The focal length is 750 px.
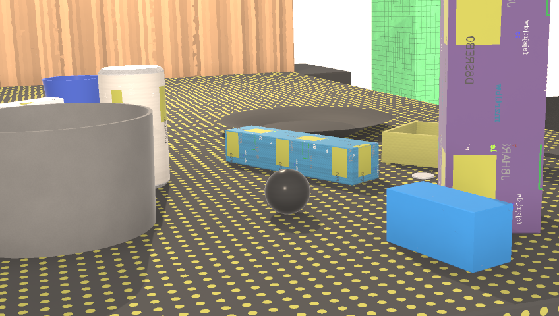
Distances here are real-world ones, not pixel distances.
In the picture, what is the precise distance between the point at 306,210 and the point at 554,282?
0.24m

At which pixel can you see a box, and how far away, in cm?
(304, 153), 79.3 cm

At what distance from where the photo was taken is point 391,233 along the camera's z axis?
1.858 feet

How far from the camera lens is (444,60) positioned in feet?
1.93

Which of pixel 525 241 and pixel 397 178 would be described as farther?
pixel 397 178

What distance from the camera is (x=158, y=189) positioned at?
0.76 meters

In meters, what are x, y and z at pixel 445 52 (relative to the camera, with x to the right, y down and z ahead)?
(0.129, -0.082, 0.584)

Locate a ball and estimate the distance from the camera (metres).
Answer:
[287,191], 0.634 metres

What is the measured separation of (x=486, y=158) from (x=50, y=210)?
1.084ft

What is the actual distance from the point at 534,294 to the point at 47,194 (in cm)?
34.3

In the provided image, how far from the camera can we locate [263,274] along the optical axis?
0.51 m

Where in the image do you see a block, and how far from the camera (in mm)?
[450,225], 513 mm

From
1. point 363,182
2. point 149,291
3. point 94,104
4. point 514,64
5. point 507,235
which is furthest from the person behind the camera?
point 363,182

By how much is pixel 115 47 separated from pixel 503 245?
1.58 meters

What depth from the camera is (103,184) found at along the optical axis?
566 mm

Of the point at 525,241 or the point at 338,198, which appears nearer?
the point at 525,241

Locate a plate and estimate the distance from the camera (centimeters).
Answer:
[310, 119], 116.4 centimeters

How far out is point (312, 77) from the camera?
1908 mm

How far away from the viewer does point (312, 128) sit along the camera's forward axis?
108.4 centimetres

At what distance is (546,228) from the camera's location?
0.60m

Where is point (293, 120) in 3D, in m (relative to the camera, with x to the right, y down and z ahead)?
(0.022, -0.059, 1.162)
